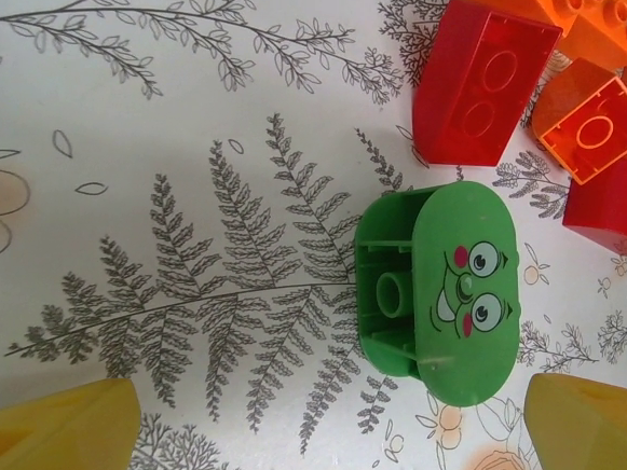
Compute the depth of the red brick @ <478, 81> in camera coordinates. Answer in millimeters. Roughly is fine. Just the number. 130
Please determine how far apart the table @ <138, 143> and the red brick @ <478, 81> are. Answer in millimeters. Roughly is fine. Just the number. 102
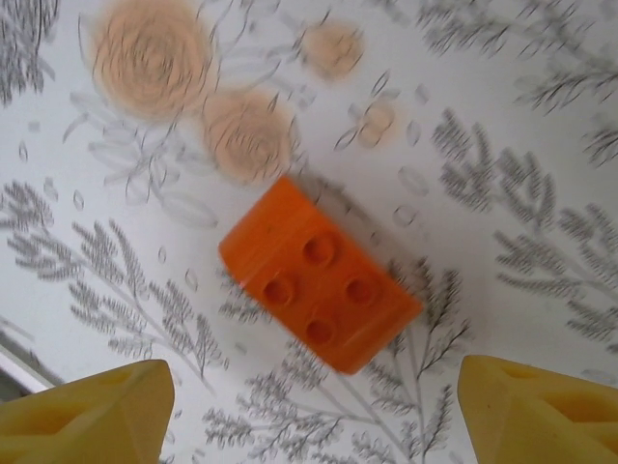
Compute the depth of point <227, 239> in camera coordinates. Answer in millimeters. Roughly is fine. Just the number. 123
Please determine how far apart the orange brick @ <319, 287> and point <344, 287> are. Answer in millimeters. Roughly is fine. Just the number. 7
